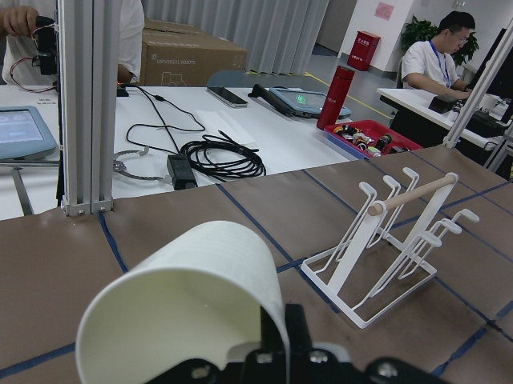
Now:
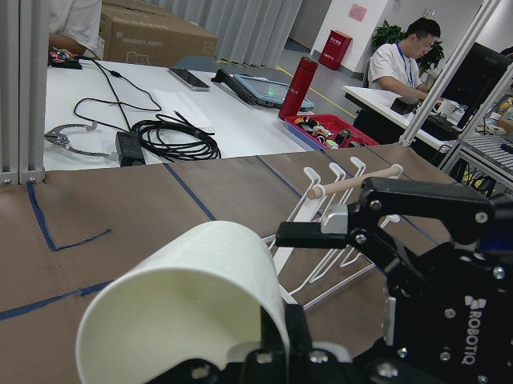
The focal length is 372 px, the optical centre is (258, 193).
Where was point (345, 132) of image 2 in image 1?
[385, 137]
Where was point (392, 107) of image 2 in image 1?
[430, 106]
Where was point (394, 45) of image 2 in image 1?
[427, 42]
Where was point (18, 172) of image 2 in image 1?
[90, 203]
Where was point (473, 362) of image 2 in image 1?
moved
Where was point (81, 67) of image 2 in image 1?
[128, 94]
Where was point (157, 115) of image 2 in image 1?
[203, 136]
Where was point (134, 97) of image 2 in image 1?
[178, 119]
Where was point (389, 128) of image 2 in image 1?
[428, 128]
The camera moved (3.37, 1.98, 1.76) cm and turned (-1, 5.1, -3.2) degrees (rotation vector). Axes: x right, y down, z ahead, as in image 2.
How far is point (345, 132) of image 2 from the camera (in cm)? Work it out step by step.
In image 1: (385, 137)
Lens distortion: small
Corrected for the turn = (385, 137) rotated by (1, -5.1, 3.2) degrees = (352, 138)
Disparity in x = 352 - 345 = 7 px, too small to triangulate
Depth by eye ≈ 135.1 cm
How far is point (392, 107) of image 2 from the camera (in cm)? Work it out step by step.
In image 1: (430, 106)
Lens distortion: small
Corrected for the turn = (430, 106) rotated by (1, -5.1, 3.2) degrees = (396, 111)
Disparity in x = 396 - 392 = 4 px, too small to triangulate
Depth by eye ≈ 203.3 cm
